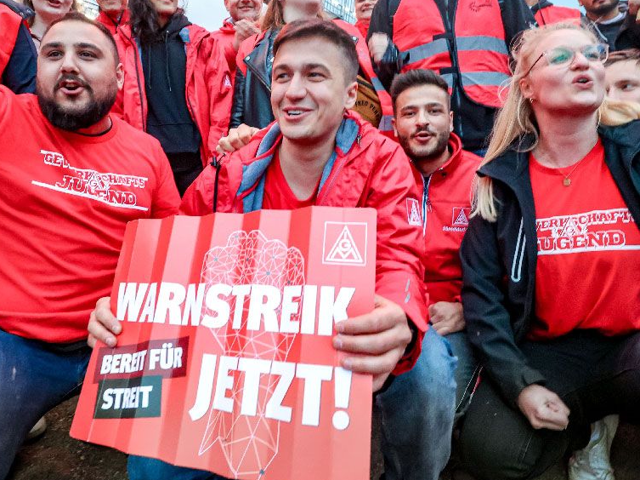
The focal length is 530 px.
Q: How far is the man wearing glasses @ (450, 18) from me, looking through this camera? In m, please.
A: 1.87
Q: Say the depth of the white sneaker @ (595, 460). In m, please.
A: 1.14
